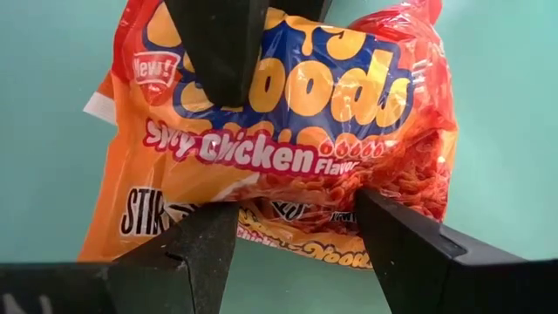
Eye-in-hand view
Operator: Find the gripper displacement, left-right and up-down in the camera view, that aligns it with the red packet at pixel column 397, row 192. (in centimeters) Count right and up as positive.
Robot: (3.2, 0.9)
